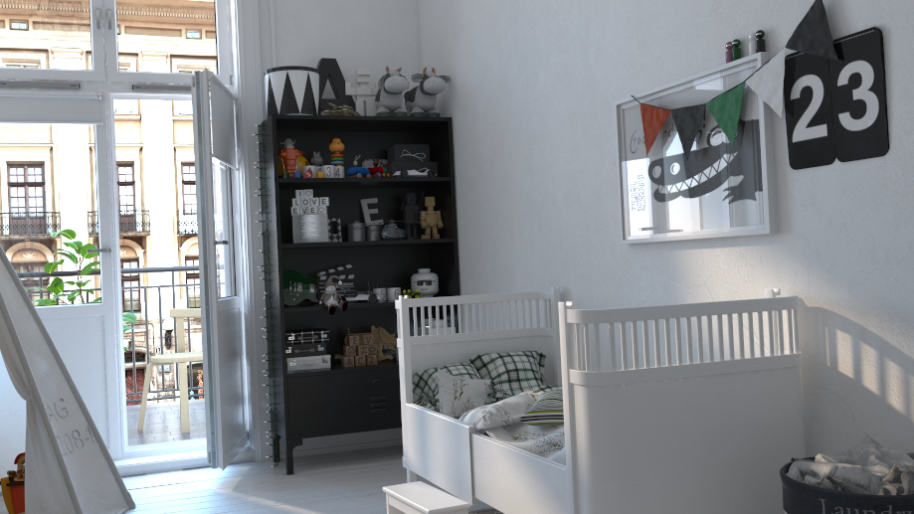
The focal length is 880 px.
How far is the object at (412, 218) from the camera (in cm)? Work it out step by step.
Opposite edges: (409, 192), (412, 239)
Actual size ≈ 24.5 cm
Size in the image = √((412 − 409)² + (239 − 192)²) = 47 px
Depth = focal length × actual size / size in the image = 880 × 24.5 / 47 = 458.7 cm
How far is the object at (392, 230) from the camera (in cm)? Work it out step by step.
Opposite edges: (365, 230), (416, 229)
Actual size ≈ 25.7 cm
Size in the image = √((416 − 365)² + (230 − 229)²) = 51 px
Depth = focal length × actual size / size in the image = 880 × 25.7 / 51 = 443.5 cm
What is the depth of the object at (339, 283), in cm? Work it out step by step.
Opposite edges: (316, 283), (355, 277)
Actual size ≈ 19.8 cm
Size in the image = √((355 − 316)² + (283 − 277)²) = 39 px
Depth = focal length × actual size / size in the image = 880 × 19.8 / 39 = 446.8 cm
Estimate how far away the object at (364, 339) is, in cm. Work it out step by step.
Opposite edges: (344, 338), (397, 349)
Actual size ≈ 27.5 cm
Size in the image = √((397 − 344)² + (349 − 338)²) = 54 px
Depth = focal length × actual size / size in the image = 880 × 27.5 / 54 = 448.1 cm
